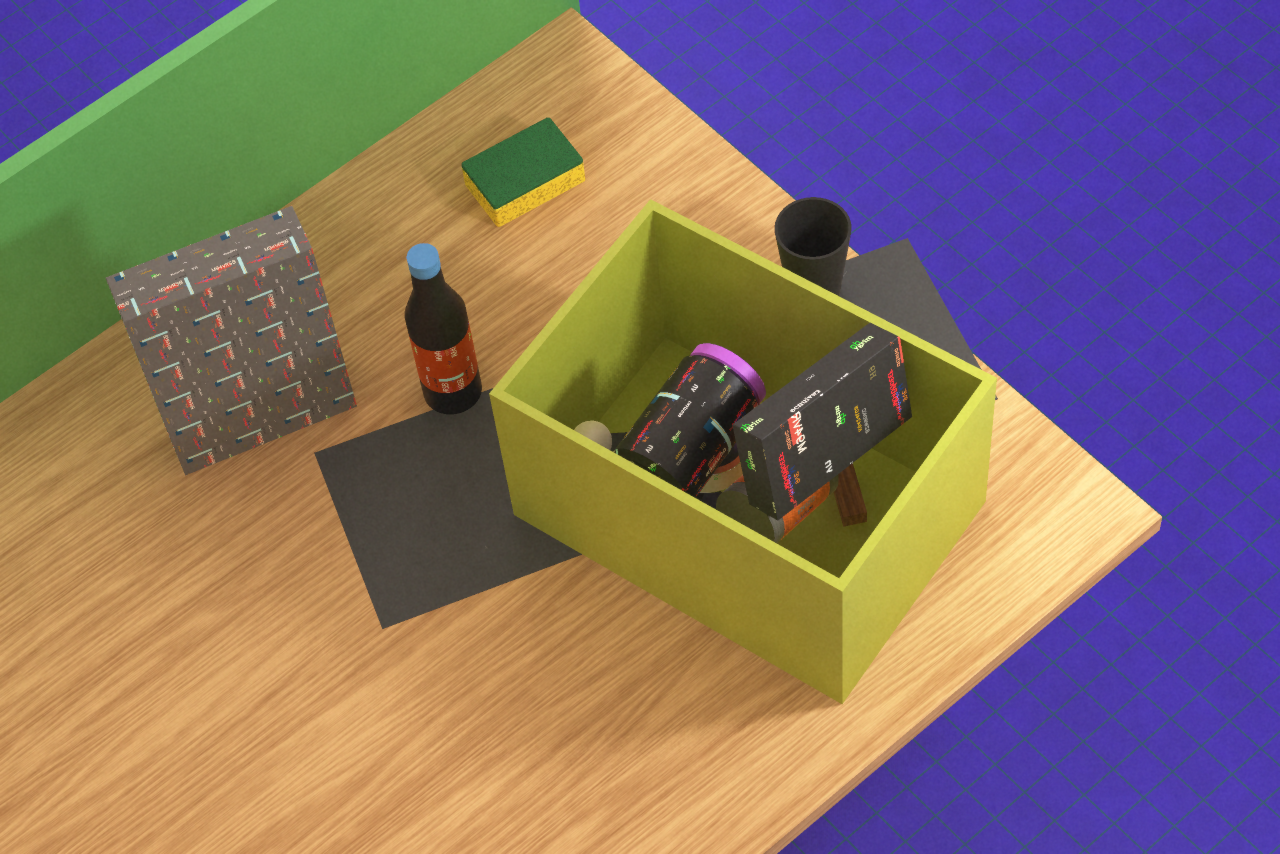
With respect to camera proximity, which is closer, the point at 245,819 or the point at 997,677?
the point at 245,819

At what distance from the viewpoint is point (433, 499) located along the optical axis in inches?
103.89

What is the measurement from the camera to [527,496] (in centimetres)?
256.8

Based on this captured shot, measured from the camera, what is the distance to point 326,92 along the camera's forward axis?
2767mm

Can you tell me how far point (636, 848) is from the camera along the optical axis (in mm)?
2429

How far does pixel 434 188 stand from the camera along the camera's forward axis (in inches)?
111.97

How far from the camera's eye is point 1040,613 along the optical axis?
253.0 cm

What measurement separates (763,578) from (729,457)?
0.175 metres

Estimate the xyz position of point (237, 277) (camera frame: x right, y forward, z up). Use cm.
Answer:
(-37.0, 246.0, 13.7)

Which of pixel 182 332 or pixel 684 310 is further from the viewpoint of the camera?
pixel 684 310

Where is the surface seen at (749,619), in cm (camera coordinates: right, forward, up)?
(10.1, 247.2, -17.8)

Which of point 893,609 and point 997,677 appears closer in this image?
point 893,609

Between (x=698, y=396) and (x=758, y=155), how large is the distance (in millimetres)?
1223

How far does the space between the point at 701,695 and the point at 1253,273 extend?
1290mm

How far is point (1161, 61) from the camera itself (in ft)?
12.007

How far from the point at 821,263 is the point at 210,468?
25.29 inches

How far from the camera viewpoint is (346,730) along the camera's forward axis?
98.86 inches
